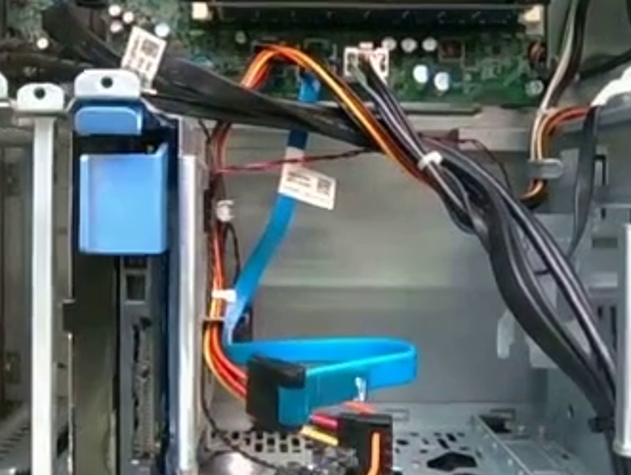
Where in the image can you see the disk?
(124, 330)

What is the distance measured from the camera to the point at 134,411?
0.20 m

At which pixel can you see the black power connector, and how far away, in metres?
(361, 449), 0.209 metres

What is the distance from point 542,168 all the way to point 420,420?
130 mm

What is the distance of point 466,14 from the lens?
12.51 inches

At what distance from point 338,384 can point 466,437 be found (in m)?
0.14

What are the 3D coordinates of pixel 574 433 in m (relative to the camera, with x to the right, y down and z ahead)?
(0.108, 0.082, 0.326)

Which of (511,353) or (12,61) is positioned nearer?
(12,61)

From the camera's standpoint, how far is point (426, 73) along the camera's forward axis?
13.14 inches

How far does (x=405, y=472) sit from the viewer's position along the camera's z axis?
1.001ft

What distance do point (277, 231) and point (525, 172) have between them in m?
0.13

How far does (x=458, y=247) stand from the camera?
36.4 cm

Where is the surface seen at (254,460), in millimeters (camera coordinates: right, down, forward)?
(-24, 87, 298)

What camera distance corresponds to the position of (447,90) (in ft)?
1.12

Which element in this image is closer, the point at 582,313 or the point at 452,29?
the point at 582,313

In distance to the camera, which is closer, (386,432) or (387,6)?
(386,432)

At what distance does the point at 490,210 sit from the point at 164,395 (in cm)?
13.3

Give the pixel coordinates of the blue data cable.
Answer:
[334, 369]

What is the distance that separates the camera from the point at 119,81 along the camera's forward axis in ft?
0.63

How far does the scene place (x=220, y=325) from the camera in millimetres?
272
